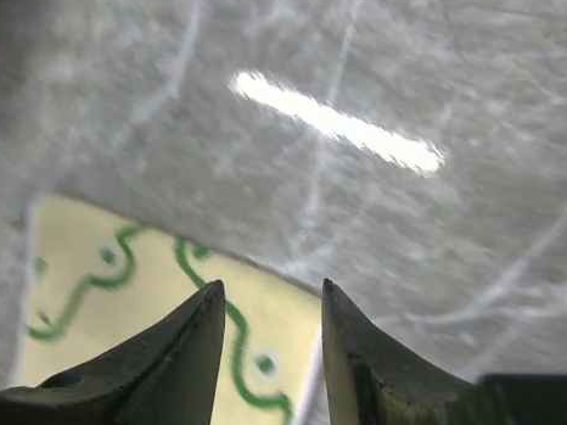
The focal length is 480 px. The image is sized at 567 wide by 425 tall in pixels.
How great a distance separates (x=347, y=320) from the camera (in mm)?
107

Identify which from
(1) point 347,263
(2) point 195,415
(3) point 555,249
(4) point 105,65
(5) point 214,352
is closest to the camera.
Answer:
(2) point 195,415

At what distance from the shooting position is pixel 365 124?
10.42 inches

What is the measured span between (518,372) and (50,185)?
348mm

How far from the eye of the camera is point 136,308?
1.103 feet

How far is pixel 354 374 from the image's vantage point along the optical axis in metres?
0.079

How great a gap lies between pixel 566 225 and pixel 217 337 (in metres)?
0.177

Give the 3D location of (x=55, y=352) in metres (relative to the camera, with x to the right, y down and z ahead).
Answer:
(-0.182, 0.112, 0.377)

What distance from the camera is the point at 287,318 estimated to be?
28.2 cm

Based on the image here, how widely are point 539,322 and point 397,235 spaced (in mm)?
80

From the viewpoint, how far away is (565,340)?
0.222 m

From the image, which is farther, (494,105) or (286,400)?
(286,400)

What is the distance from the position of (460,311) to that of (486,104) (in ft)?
0.343

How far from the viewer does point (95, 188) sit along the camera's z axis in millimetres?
355

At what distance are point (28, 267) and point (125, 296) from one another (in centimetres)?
10.9

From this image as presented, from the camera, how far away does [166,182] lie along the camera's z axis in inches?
12.83

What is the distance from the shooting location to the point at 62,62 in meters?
0.369

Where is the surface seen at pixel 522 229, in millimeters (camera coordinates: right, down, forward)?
(116, 8, 230)

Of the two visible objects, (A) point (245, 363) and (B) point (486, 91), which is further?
(A) point (245, 363)

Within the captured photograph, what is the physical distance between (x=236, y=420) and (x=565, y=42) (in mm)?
274

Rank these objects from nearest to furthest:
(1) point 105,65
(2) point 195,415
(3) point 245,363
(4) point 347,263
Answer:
(2) point 195,415
(4) point 347,263
(3) point 245,363
(1) point 105,65

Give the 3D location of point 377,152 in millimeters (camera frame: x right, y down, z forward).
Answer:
(51, -32, 261)

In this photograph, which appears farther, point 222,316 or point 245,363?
point 245,363
